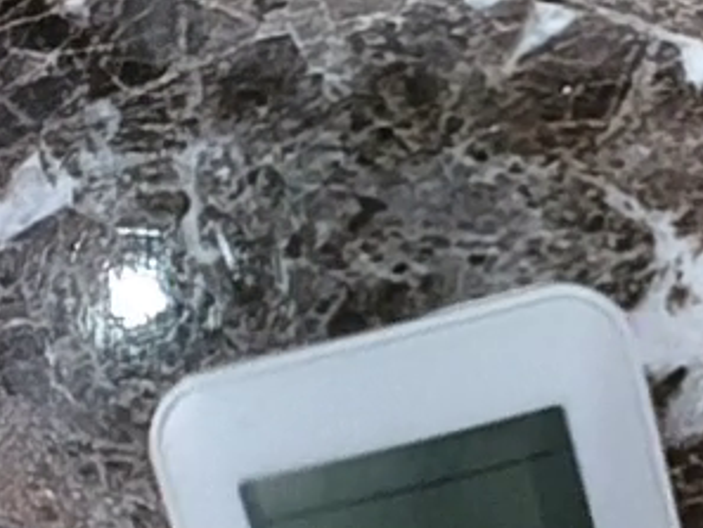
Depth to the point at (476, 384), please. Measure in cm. I'd estimate 8.3 cm.
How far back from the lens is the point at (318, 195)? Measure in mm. Around 102 mm.
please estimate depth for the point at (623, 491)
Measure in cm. Depth: 8.1 cm.
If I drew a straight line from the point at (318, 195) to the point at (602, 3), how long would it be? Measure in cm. Somewhere around 4.5 cm.
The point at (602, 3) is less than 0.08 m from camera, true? no
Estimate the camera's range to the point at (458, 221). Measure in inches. 4.0 in from the camera.
